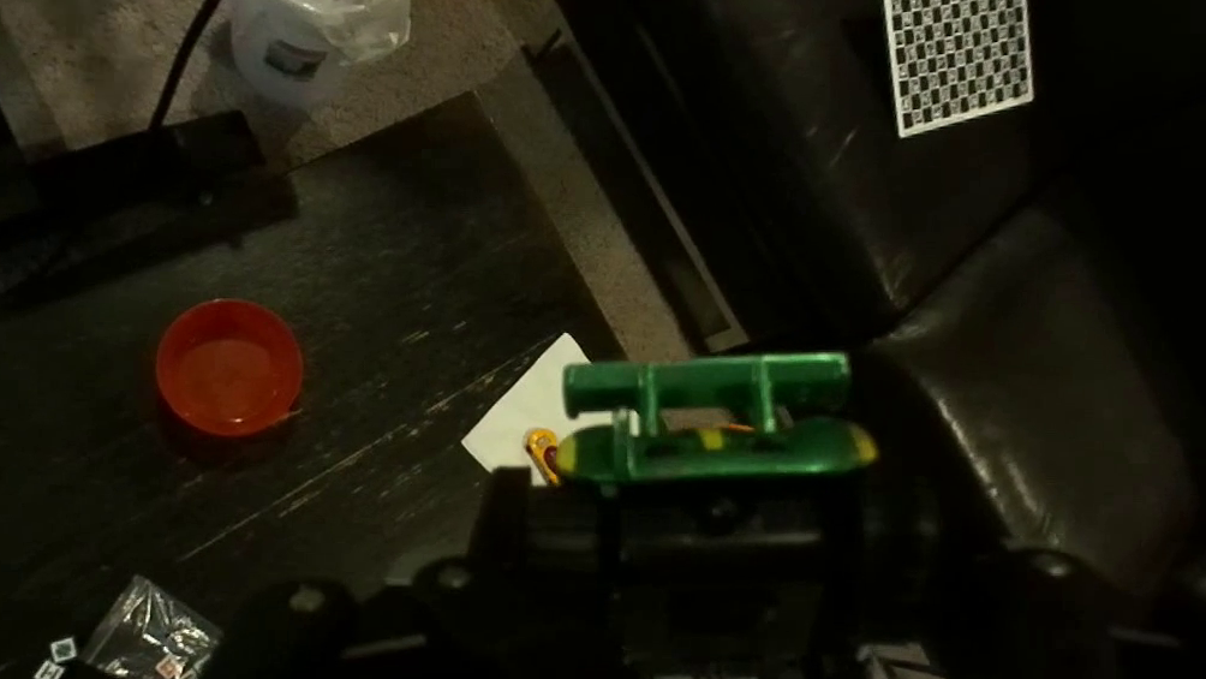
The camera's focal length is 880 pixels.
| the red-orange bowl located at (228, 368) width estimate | 0.125 meters |
